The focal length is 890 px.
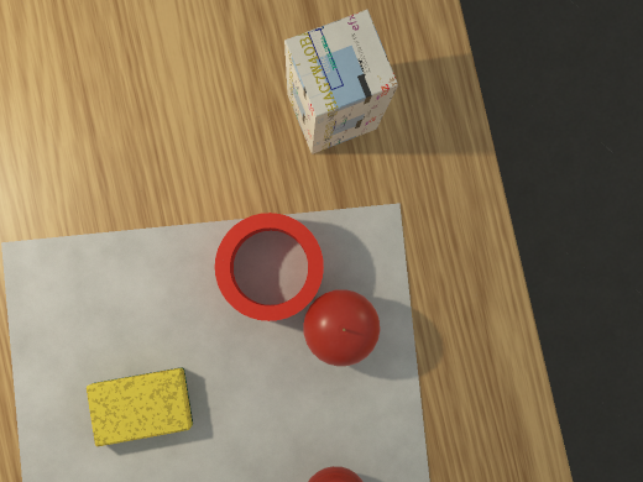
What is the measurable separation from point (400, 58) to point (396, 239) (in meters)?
0.19

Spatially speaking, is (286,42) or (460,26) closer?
(286,42)

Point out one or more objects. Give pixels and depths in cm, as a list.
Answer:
- sponge (139, 407): 87.7 cm
- box (339, 80): 71.9 cm

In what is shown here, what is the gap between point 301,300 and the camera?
865mm

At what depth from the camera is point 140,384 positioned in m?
0.88

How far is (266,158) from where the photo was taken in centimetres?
92.1

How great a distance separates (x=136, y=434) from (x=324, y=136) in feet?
1.12

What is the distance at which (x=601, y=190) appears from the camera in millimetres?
1884

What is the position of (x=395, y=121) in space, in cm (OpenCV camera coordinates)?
(7.7, -12.5, 92.6)

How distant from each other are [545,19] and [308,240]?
1.24m

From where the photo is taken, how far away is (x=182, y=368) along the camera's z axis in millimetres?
895

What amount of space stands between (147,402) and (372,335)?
0.752ft

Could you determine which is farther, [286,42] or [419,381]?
[419,381]

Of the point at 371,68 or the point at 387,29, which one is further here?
the point at 387,29

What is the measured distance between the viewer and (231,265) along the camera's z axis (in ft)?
2.92

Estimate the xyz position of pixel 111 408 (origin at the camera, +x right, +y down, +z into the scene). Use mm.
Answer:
(-203, 163, 877)

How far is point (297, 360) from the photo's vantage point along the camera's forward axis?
0.91 metres

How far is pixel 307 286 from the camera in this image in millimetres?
865
